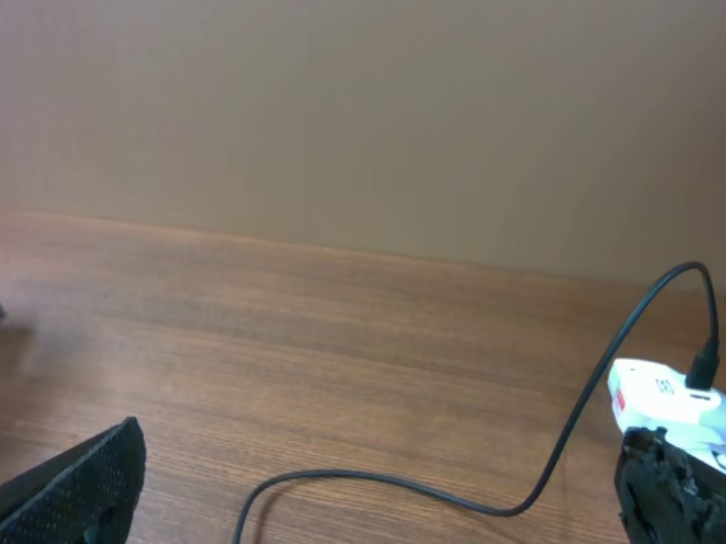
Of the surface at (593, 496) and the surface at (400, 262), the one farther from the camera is the surface at (400, 262).
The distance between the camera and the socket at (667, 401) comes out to 12.0 inches.
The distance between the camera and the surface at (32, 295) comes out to 19.9 inches.
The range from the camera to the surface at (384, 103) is 21.6 inches.
